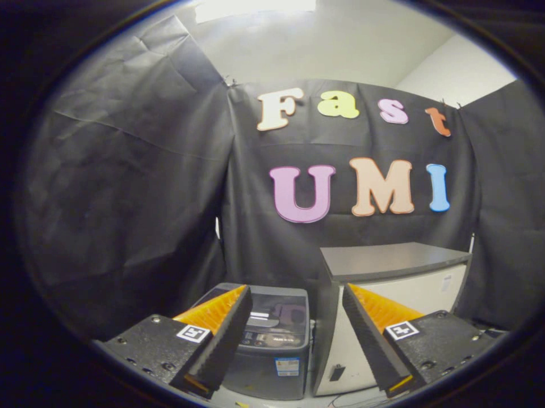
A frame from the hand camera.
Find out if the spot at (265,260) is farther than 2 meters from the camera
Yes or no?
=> no
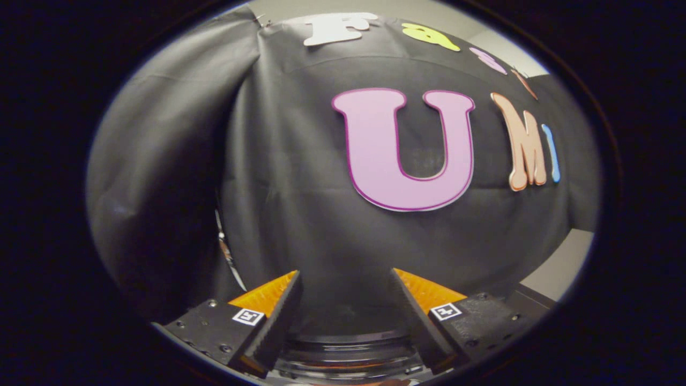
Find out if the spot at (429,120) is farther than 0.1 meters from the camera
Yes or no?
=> yes
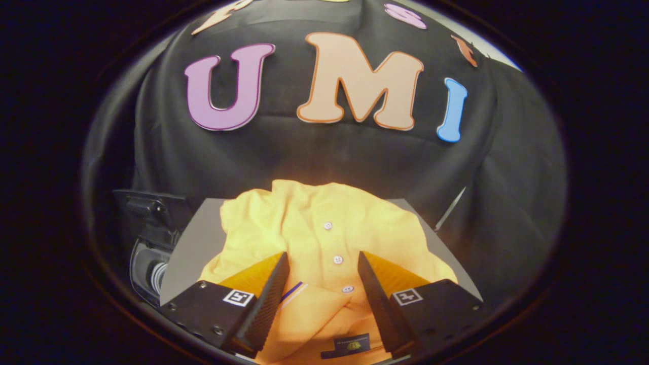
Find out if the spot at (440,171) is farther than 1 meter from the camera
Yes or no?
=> no
